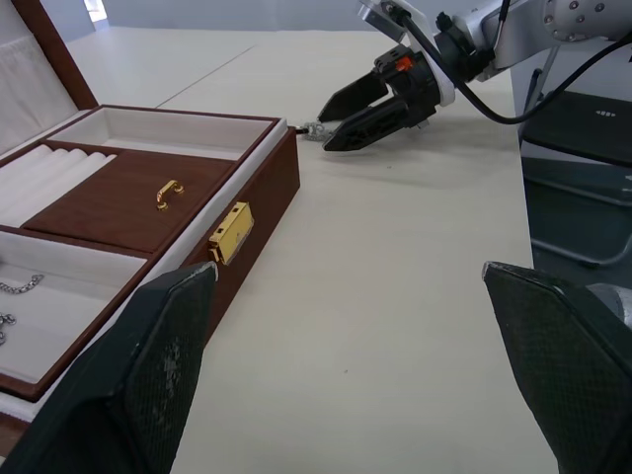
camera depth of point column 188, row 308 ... 0.08m
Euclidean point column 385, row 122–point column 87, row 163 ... 0.22m
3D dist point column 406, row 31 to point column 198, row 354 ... 0.29m
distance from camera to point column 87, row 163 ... 0.24m
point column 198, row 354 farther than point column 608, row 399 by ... 0.03m
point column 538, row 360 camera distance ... 0.08m
